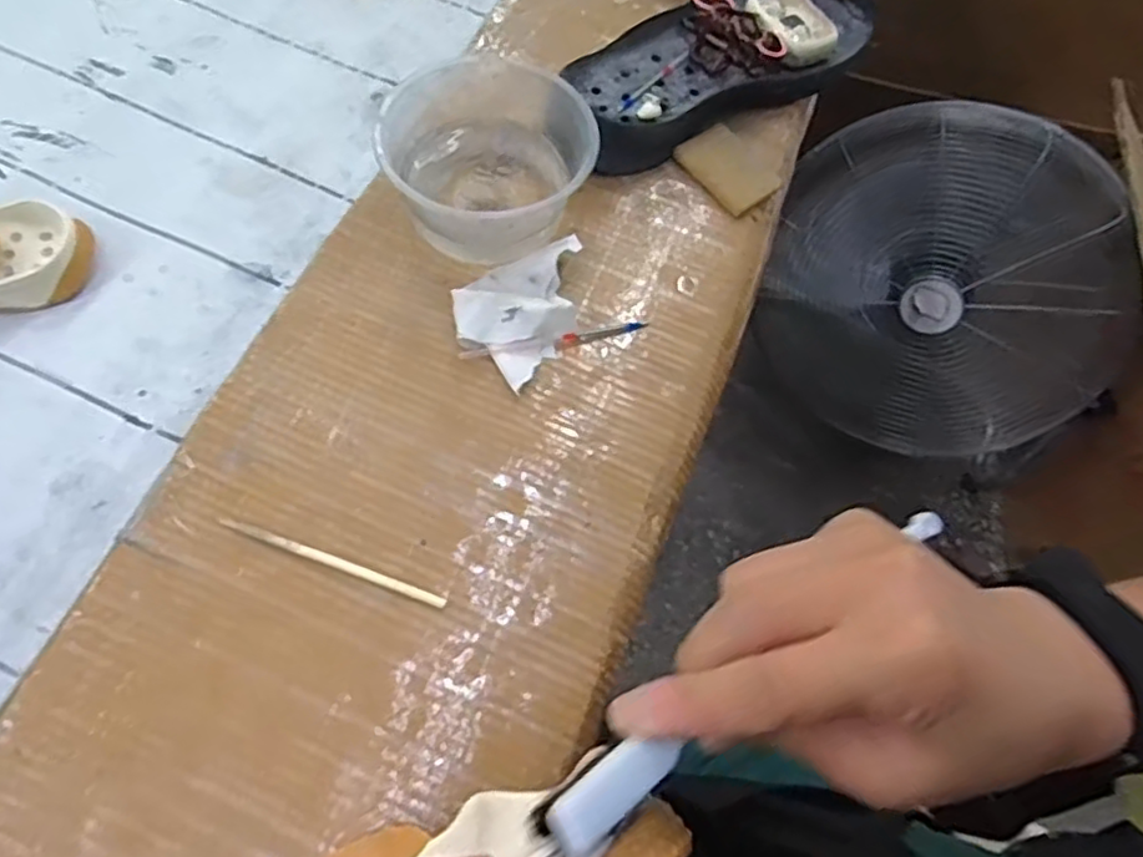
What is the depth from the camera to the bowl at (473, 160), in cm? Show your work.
Edges: (374, 151), (598, 151)
Physical size across the view ~ 14.9 cm
Apparent size = 598 - 374 = 224 px
Focal length ~ 760 px
Distance = focal length * physical size / apparent size = 760 * 14.9 / 224 = 50.6 cm
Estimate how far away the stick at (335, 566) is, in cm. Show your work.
Edges: (220, 521), (447, 605)
Physical size across the view ~ 12.9 cm
Apparent size = sqrt((447 - 220)**2 + (605 - 521)**2) = 242 px
Distance = focal length * physical size / apparent size = 760 * 12.9 / 242 = 40.5 cm
